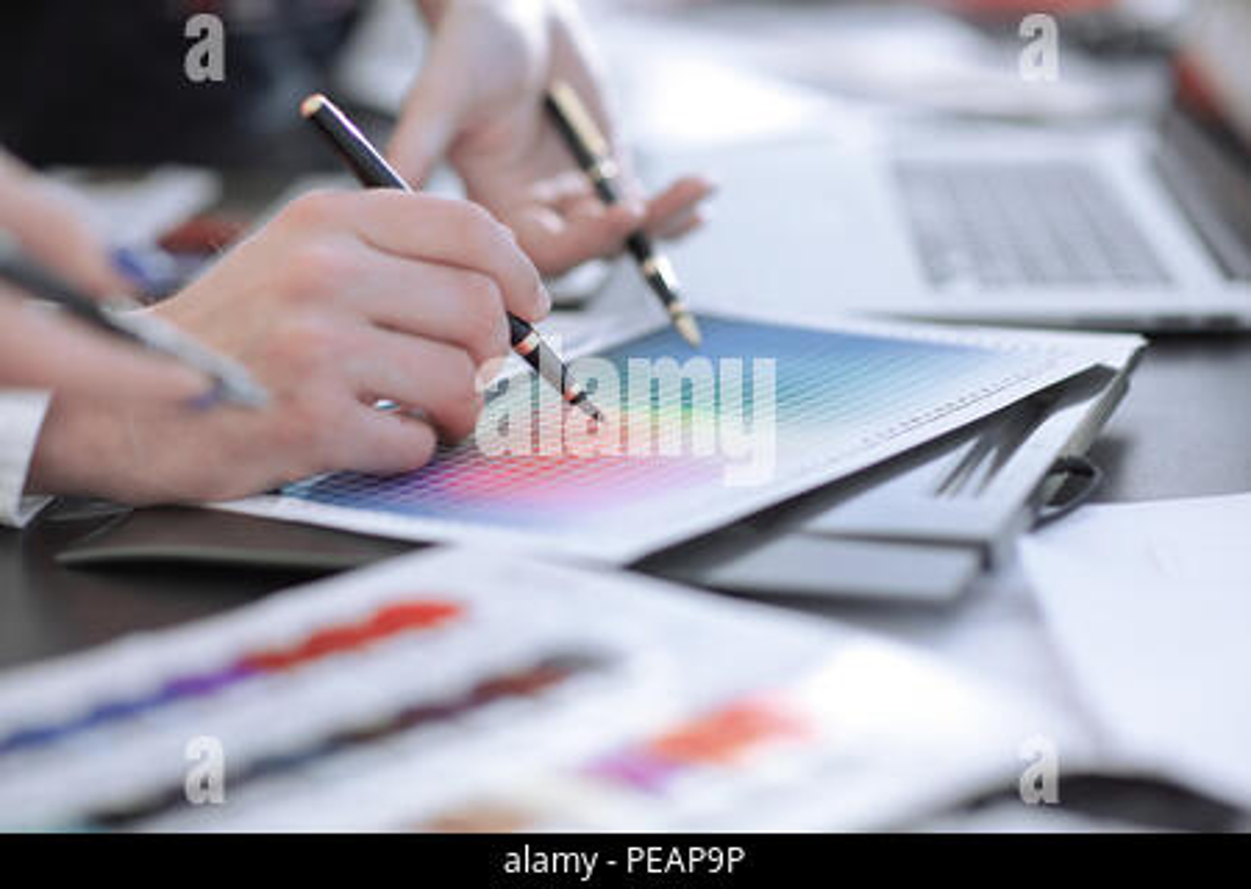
Is the laptop keyboard in excess of 200 centimeters from the lens?
no
How far does point (15, 518) sit from the document on desk near (690, 434)? Tell me briefly.
21.1 centimeters or so.
How far is the pen near (393, 179) from where the picture was taken? Tell me briefly.
78.4 centimeters from the camera.
Which of point (132, 101) and point (15, 518) is at the greater distance from the camera? Answer in a sentence.
The more distant is point (132, 101).
